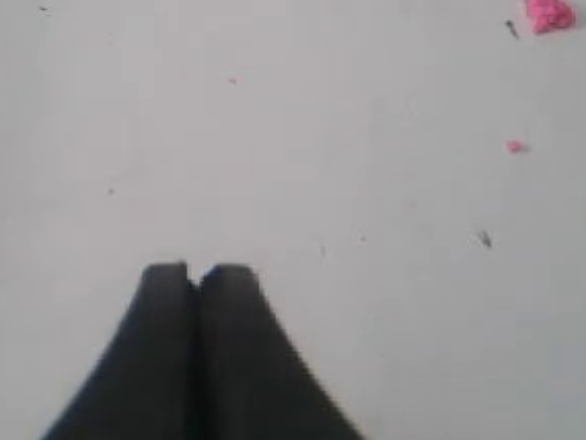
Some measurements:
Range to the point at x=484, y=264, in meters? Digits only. 0.258
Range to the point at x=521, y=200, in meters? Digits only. 0.270
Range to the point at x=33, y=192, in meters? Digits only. 0.259
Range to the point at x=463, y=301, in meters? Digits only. 0.252
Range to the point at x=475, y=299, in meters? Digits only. 0.252
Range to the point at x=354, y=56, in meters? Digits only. 0.295
